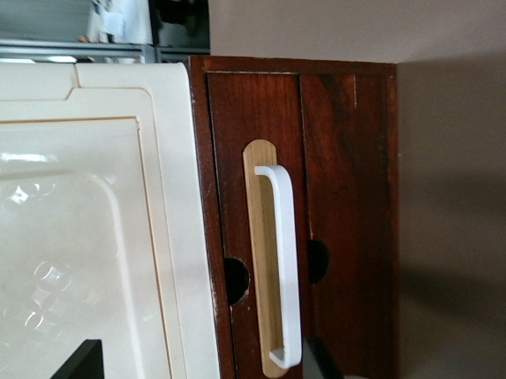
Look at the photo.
Relative to my fingers, the white handle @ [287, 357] is on my right.
Along the gripper's pointing direction, the white handle lies ahead of the fingertips by 102 mm.
